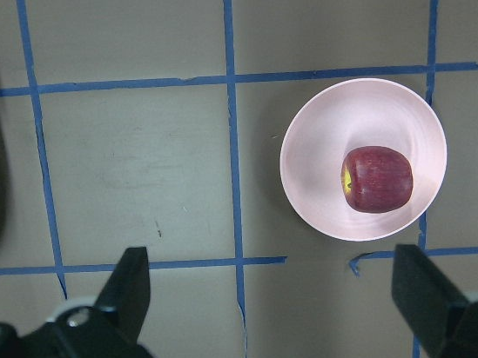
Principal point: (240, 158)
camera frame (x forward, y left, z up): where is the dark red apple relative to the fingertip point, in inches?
(10.8, -5.3, 0.7)

